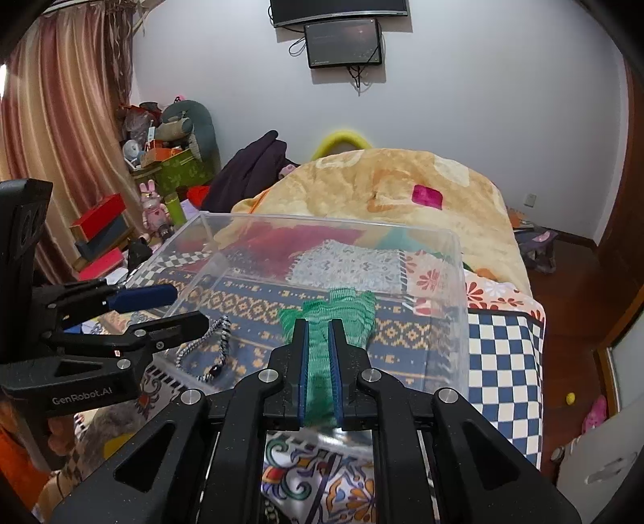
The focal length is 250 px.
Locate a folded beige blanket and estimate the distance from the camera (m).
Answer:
(382, 189), 0.620 m

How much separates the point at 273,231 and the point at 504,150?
5.128ft

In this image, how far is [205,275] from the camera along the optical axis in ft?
0.881

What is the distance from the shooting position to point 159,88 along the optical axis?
1.283m

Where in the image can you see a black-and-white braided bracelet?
(209, 346)

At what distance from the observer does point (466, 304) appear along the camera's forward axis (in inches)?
4.77

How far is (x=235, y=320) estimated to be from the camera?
23.2 cm

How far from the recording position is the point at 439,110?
41.17 inches

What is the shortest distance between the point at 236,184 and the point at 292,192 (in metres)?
0.217

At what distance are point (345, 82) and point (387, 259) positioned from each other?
1.362 metres

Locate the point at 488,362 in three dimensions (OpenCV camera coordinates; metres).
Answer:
(0.143, 0.079, 0.157)

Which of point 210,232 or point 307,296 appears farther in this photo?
point 210,232

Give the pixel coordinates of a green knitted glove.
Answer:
[342, 315]

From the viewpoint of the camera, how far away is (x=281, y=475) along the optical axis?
123mm

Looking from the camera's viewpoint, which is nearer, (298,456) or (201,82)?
(298,456)

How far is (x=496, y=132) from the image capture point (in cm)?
98.7

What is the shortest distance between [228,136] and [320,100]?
0.697 m

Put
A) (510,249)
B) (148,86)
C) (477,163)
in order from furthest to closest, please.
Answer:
(148,86) → (477,163) → (510,249)

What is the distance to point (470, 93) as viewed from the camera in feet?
2.974

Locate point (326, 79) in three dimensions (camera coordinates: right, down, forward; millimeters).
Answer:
(65, -1058, 1113)

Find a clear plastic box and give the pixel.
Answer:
[455,290]
